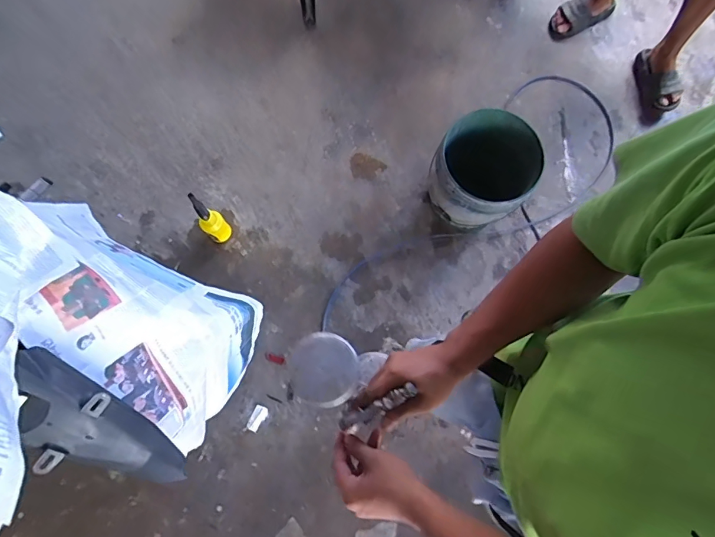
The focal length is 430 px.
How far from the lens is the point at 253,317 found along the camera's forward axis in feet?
4.11

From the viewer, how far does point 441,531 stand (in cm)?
45.9

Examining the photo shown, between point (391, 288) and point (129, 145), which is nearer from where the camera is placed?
point (391, 288)

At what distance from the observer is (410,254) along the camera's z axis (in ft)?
5.08

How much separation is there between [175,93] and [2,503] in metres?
1.61

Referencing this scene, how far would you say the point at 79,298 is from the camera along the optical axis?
84.1 cm

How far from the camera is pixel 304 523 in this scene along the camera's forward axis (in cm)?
136.7

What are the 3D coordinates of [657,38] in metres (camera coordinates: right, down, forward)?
(1.342, -1.029, 1.932)

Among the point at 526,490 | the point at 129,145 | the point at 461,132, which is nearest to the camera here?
the point at 526,490

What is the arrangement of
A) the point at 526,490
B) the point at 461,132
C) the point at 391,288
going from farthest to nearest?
the point at 391,288 → the point at 461,132 → the point at 526,490

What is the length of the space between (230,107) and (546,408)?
1.65 metres

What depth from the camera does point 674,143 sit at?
1.167ft

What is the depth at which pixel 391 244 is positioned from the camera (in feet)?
5.09

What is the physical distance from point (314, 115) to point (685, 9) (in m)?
1.40

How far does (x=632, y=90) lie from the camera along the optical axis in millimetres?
1875

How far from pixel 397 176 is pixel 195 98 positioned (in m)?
0.86

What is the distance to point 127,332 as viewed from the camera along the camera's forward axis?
3.015 ft

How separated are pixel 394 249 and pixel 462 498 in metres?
0.84

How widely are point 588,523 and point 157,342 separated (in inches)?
35.19

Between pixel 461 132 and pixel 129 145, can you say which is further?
pixel 129 145

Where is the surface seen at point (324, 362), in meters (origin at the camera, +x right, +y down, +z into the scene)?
(-0.036, 0.104, 0.478)

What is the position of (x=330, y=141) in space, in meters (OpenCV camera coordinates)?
(-0.102, -0.488, 1.667)

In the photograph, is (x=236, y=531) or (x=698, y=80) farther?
(x=698, y=80)
